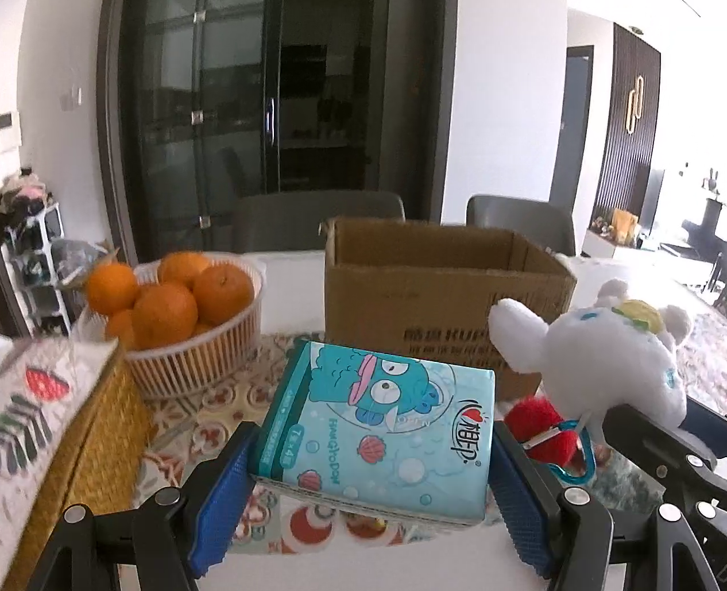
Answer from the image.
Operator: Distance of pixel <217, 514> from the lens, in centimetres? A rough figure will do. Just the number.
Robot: 7
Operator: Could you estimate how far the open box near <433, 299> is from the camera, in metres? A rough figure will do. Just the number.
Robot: 0.29
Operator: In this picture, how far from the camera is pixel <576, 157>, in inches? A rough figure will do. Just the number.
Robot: 103
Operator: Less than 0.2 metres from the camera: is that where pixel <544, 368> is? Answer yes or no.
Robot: yes
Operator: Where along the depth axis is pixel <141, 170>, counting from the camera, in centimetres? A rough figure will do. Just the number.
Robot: 137
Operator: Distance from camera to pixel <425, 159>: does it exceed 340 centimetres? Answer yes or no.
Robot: no
